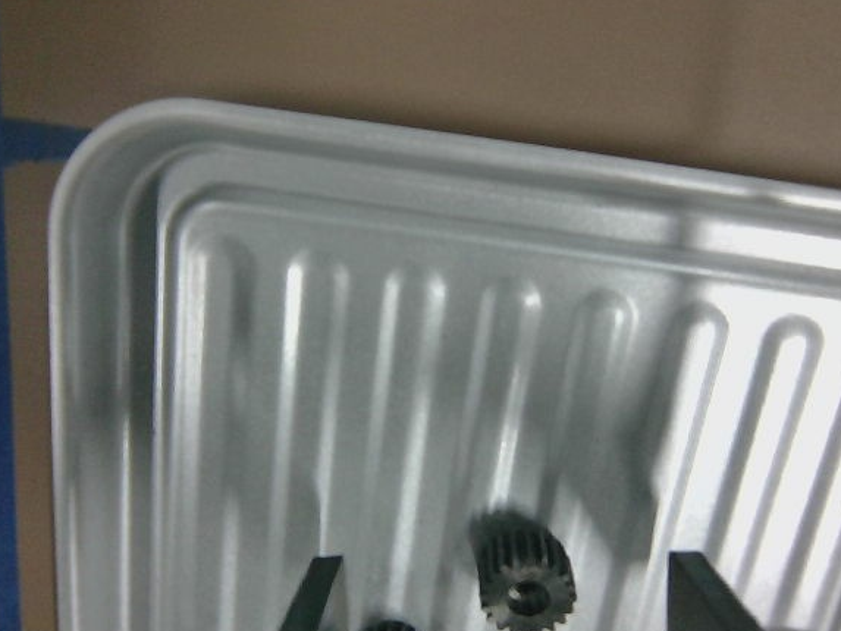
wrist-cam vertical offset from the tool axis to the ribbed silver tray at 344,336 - up 6.0 cm
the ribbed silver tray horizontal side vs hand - left
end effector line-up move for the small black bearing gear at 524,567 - right 0.3 cm, up 1.1 cm
